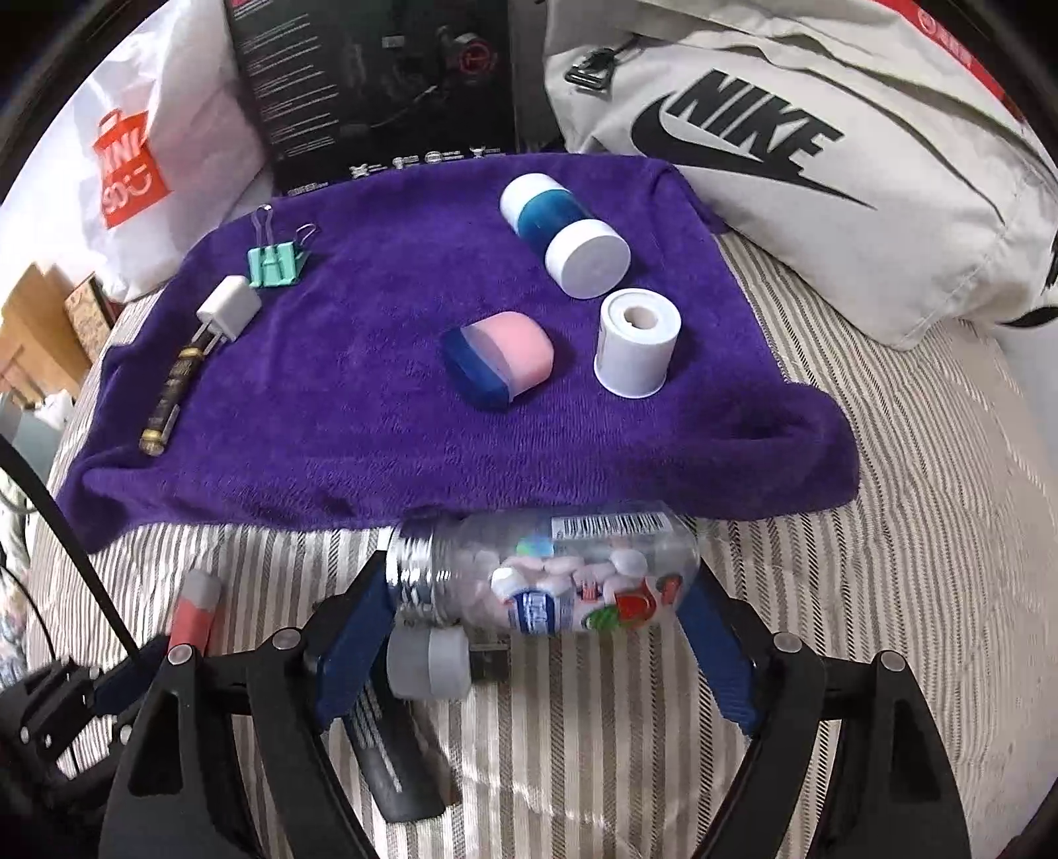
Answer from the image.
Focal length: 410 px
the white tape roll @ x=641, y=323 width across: 2.6 centimeters
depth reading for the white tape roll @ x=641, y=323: 13.8 centimeters
